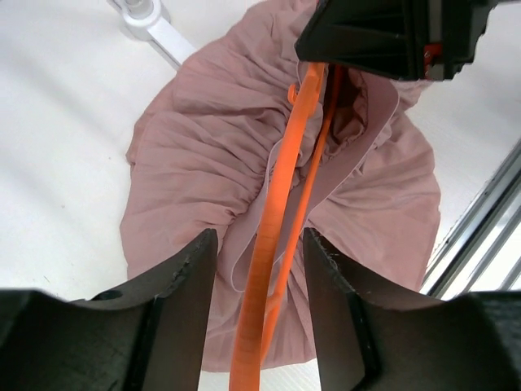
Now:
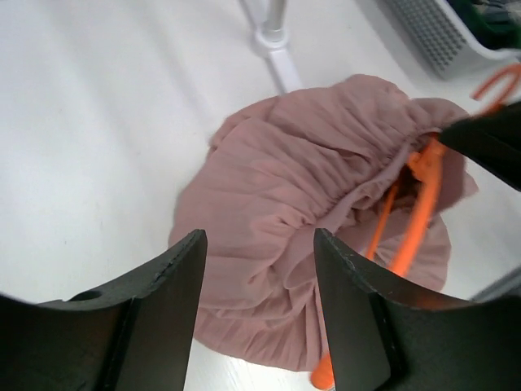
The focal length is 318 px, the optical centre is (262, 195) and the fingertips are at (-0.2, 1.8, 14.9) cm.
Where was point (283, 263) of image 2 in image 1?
[226, 268]
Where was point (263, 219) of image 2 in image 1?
[186, 230]
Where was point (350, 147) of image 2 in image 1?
[259, 101]
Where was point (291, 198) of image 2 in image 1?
[211, 191]
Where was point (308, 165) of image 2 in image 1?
[221, 145]
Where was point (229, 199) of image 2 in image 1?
[155, 219]
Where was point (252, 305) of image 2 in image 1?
[230, 314]
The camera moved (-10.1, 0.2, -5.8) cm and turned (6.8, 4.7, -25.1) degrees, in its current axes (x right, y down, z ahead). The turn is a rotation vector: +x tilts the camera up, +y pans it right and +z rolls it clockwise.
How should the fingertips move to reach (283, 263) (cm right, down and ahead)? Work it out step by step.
Same point in image 1: (226, 268)
Lens distortion: small
Corrected for the turn = (226, 268) rotated by (-6.8, -4.7, 25.1) degrees = (161, 280)
Parallax in x = 161 - 283 = -122 px
Pixels from centre = 161 - 262 = -101 px
Depth = (focal length × move right - pixels from centre × move ahead) / parallax = (318 × (-10.1) - (-101) × (-5.8)) / (-122) = (-3211.8 - 585.8) / (-122) = -3797.6 / (-122) = 31.1 cm
Right of the camera = (x - centre x) × depth / focal length = (283 - 262) × 31.1 / 318 = 2.1 cm
Down from the camera = (y - centre y) × depth / focal length = (263 - 195) × 31.1 / 318 = 6.7 cm
From the fingertips = (right, down, depth) - fingertips = (2.1, 6.7, 31.1) - (-0.2, 1.8, 14.9) = (2.3, 4.9, 16.2) cm
If I closed now, would that point be between the fingertips? no
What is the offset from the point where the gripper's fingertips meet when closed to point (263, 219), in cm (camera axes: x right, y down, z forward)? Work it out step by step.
Same point in image 1: (186, 230)
Lens distortion: small
Corrected for the turn = (186, 230) rotated by (-6.8, -4.7, 25.1) degrees = (141, 226)
Parallax in x = 141 - 263 = -122 px
Pixels from centre = 141 - 262 = -121 px
Depth = (focal length × move right - pixels from centre × move ahead) / parallax = (318 × (-10.1) - (-121) × (-5.8)) / (-122) = (-3211.8 - 701.8) / (-122) = -3913.6 / (-122) = 32.1 cm
Right of the camera = (x - centre x) × depth / focal length = (263 - 262) × 32.1 / 318 = 0.1 cm
Down from the camera = (y - centre y) × depth / focal length = (219 - 195) × 32.1 / 318 = 2.4 cm
From the fingertips = (right, down, depth) - fingertips = (0.1, 2.4, 32.1) - (-0.2, 1.8, 14.9) = (0.3, 0.6, 17.2) cm
If I closed now, would that point be between the fingertips? no
